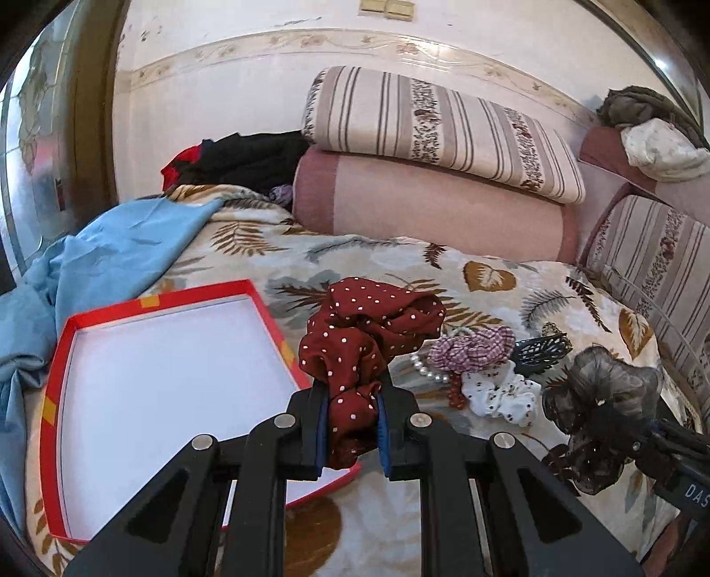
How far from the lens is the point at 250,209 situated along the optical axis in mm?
560

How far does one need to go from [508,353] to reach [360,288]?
0.612ft

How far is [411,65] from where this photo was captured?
1.958ft

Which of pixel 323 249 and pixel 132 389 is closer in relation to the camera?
pixel 132 389

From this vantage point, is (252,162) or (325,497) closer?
(325,497)

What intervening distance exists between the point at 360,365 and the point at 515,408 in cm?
19.4

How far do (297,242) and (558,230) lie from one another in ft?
2.226

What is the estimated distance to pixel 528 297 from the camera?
1.433 feet

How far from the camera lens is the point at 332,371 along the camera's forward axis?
9.6 centimetres

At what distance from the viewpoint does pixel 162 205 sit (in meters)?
0.507

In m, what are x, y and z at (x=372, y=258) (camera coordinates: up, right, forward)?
(0.071, 0.035, 0.485)

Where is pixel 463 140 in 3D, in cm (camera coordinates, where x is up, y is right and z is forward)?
(34.3, 24.1, 48.8)

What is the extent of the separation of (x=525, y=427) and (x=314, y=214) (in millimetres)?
566

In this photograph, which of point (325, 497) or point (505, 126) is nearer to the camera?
point (325, 497)

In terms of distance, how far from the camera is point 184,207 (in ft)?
1.687

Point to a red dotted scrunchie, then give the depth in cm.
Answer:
(368,329), 11.0 cm

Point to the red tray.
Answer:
(53, 377)

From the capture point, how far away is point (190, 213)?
0.489 m

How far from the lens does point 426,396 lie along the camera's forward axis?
0.251 metres
